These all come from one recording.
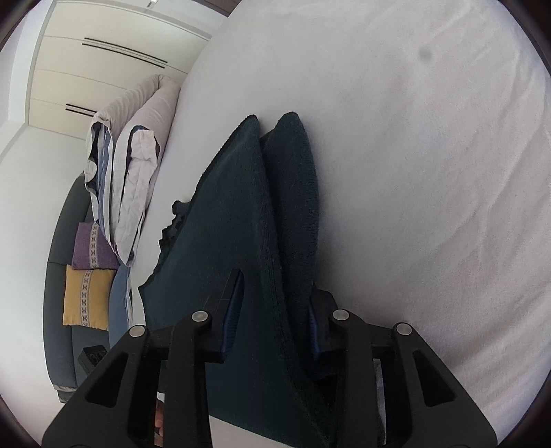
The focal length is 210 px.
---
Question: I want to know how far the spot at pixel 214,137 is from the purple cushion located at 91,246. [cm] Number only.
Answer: 130.5

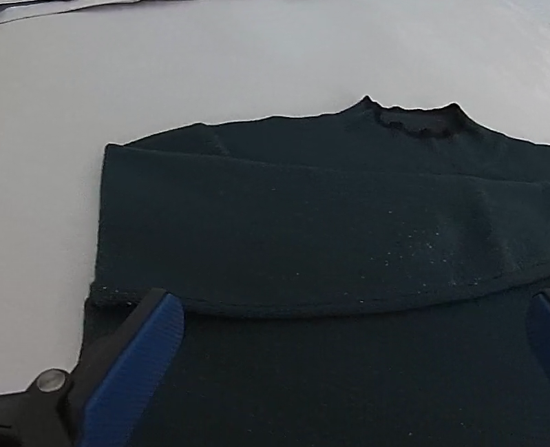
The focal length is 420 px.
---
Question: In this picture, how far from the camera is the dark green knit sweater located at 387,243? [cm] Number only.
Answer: 25.4

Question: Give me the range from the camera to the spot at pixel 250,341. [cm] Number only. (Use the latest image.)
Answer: 21.5

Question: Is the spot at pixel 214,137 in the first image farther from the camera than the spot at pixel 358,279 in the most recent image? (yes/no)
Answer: Yes.

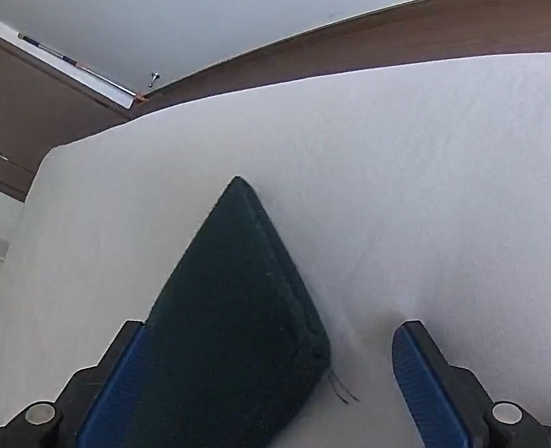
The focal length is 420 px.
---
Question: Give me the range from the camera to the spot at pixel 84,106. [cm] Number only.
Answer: 252.9

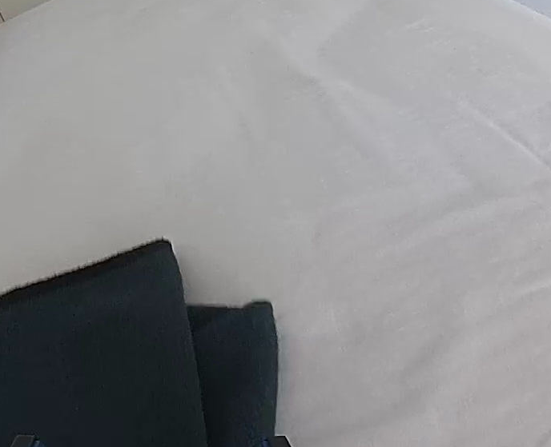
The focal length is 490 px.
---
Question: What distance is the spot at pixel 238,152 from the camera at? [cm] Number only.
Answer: 33.5

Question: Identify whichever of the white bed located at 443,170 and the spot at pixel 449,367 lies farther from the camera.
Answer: white bed located at 443,170

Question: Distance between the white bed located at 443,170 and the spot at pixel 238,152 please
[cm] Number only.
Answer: 13.7

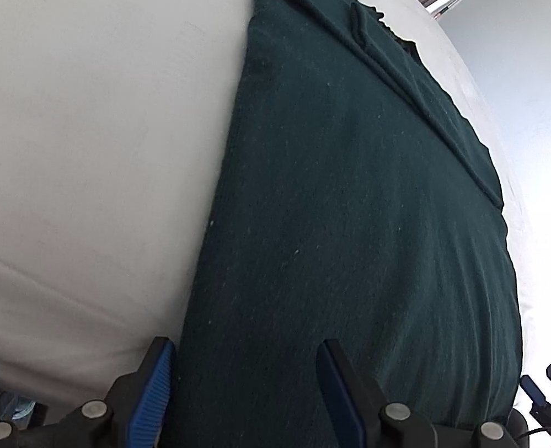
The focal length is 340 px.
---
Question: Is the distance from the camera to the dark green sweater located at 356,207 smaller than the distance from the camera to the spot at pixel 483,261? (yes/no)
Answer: Yes.

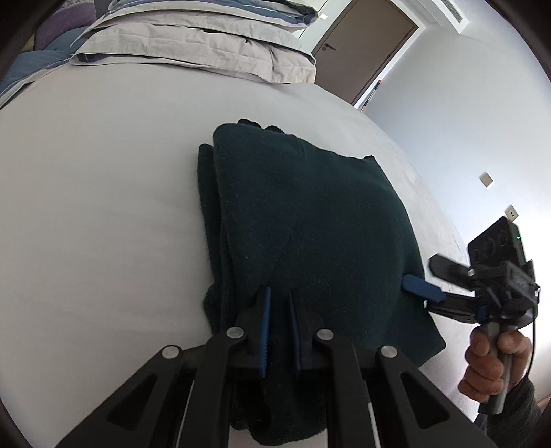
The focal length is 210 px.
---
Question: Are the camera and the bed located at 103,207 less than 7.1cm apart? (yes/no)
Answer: No.

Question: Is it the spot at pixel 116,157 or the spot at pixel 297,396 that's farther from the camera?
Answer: spot at pixel 116,157

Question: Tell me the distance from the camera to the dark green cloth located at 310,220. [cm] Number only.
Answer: 14.3

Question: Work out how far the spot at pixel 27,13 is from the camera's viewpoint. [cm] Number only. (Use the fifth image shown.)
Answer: 10.3

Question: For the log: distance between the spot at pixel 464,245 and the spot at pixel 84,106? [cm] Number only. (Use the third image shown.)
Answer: 286.5

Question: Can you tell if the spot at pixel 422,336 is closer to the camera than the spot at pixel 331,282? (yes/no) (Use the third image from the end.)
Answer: Yes.

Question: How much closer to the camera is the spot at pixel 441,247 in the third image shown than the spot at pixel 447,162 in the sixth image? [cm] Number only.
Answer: 105.0

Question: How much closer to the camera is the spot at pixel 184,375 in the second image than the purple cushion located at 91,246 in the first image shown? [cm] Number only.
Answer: 77.3

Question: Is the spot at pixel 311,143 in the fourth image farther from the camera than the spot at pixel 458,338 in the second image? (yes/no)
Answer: Yes.

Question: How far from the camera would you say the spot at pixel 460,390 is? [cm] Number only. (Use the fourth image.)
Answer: 17.7

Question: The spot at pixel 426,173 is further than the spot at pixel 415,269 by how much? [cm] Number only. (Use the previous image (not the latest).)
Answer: 7.8

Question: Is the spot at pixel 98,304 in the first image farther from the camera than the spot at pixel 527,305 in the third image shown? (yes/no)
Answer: Yes.

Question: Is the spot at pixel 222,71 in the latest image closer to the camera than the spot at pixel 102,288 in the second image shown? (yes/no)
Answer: No.

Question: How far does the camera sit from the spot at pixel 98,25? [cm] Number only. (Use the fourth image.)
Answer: 70.3

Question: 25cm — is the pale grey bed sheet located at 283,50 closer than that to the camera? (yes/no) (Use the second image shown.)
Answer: No.

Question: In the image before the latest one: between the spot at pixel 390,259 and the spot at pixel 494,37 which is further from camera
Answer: spot at pixel 494,37

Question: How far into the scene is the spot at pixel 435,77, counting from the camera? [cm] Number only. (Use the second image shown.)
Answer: 44.6

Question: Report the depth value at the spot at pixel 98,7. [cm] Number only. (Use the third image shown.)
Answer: 161.1

